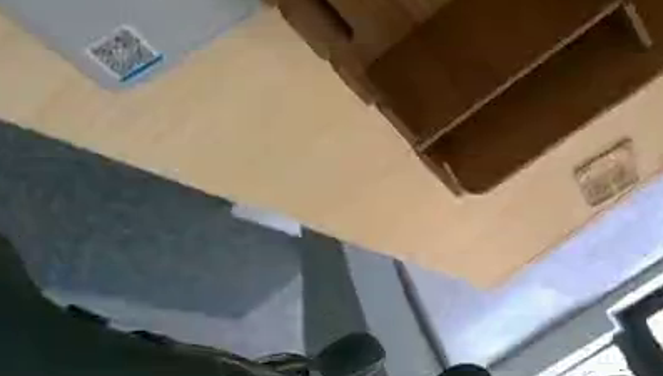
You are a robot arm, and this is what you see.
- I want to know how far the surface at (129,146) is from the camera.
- around 0.420 meters
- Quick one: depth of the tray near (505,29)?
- around 0.286 meters
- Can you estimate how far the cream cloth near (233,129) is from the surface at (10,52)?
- cream cloth not found
